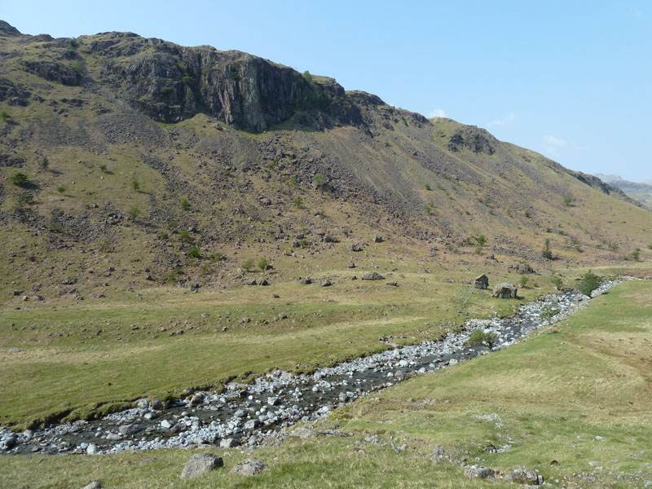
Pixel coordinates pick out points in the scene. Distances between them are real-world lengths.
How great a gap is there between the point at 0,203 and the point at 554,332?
114 meters

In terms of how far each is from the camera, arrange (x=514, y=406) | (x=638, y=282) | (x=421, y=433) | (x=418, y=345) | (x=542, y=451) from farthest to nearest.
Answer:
(x=638, y=282), (x=418, y=345), (x=514, y=406), (x=421, y=433), (x=542, y=451)

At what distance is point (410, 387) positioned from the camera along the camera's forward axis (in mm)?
32531

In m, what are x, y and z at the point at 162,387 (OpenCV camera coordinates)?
(-17.58, 15.39, 32.84)

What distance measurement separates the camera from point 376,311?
59.0 metres

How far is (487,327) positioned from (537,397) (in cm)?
2818

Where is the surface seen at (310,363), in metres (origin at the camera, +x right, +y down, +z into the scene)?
(-1.93, 15.31, 39.16)

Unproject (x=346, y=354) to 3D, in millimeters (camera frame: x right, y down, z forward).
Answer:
(2861, 15091, 42031)

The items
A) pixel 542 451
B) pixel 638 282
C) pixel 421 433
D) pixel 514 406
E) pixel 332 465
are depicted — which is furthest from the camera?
pixel 638 282

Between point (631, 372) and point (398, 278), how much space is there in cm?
4945

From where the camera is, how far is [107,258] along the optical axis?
6956 centimetres

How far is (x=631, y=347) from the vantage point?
35.8 meters

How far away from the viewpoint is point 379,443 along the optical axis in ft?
64.8

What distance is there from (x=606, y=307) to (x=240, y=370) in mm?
64669

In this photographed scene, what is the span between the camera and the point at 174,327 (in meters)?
49.3

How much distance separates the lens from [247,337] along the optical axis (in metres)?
48.2

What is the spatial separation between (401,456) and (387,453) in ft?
3.11

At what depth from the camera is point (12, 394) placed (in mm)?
31156

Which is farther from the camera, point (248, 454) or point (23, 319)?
point (23, 319)

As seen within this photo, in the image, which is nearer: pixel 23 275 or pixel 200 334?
pixel 200 334

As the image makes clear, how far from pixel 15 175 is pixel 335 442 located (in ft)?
336

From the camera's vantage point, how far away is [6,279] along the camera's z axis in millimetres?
57562
